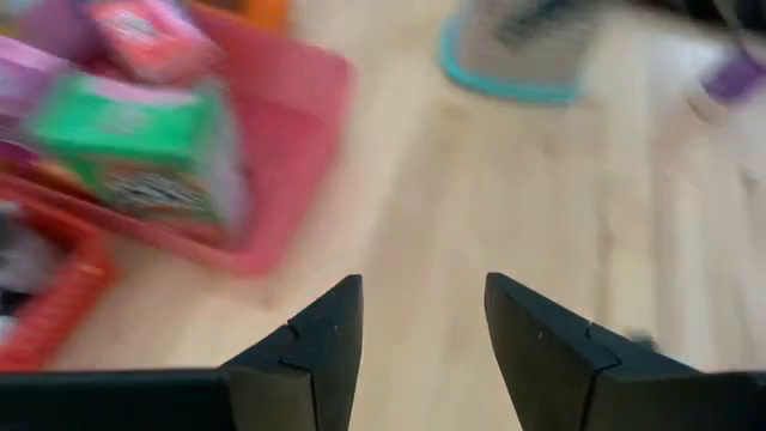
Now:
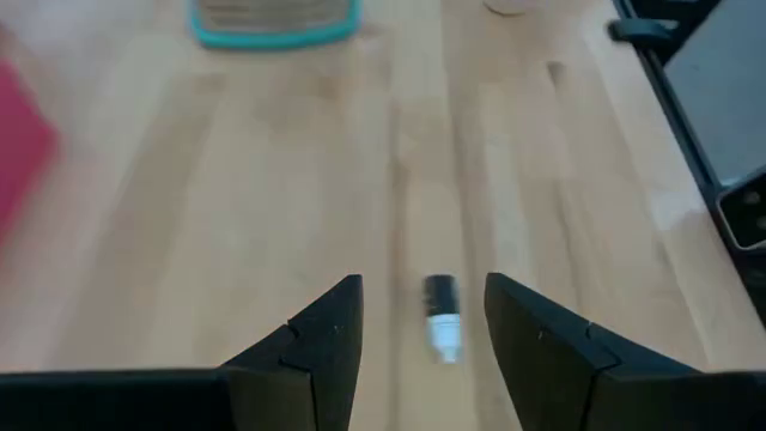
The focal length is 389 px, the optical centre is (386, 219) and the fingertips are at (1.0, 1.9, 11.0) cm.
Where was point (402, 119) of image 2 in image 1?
[610, 191]
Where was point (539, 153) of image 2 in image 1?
[726, 254]
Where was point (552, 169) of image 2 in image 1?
[735, 268]
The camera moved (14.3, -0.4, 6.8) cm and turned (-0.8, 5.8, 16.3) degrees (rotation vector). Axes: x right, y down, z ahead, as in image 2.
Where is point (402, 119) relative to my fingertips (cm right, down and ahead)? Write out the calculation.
In image 1: (610, 191)
Lens distortion: small
Corrected for the turn = (610, 191) rotated by (0.8, -5.8, -16.3) degrees = (545, 134)
Disparity in x = 545 − 402 = 143 px
Pixels from centre = 545 − 386 = 159 px
Depth = (focal length × move right − pixels from centre × move ahead) / disparity = (389 × 14.3 − 159 × 6.8) / 143 = (5562.7 − 1081.2) / 143 = 4481.5 / 143 = 31.3 cm
Right of the camera = (x − centre x) × depth / focal length = (402 − 386) × 31.3 / 389 = 1.3 cm
Down from the camera = (y − centre y) × depth / focal length = (119 − 219) × 31.3 / 389 = -8.0 cm
From the fingertips = (right, down, depth) − fingertips = (1.3, -8.0, 31.3) − (1.0, 1.9, 11.0) = (0.3, -9.9, 20.3) cm
Is that point where the fingertips would close? no
